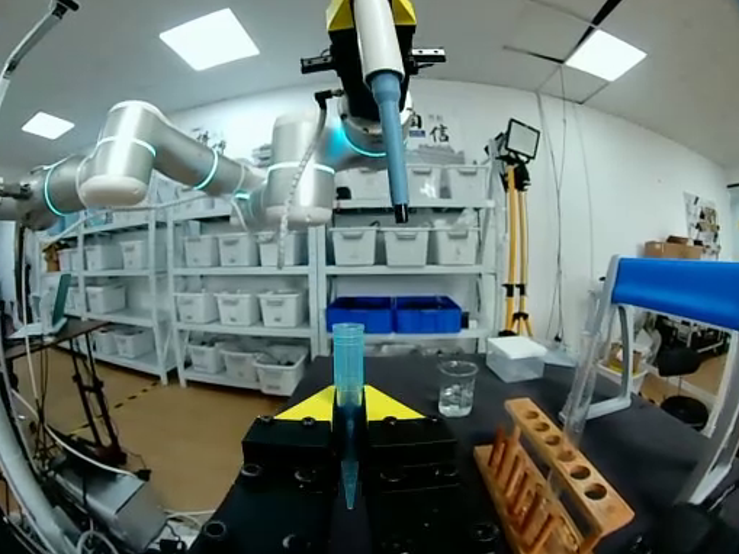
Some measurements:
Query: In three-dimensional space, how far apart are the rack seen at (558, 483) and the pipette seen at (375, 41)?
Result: It comes to 0.4m.
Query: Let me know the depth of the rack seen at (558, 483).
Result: Looks like 0.2m.
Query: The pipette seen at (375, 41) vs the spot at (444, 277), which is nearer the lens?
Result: The pipette seen at (375, 41) is in front.
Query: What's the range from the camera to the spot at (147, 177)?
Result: It's about 0.4m away.
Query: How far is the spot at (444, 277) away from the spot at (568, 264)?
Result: I get 1.2m.
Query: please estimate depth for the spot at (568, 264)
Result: Close to 2.4m.
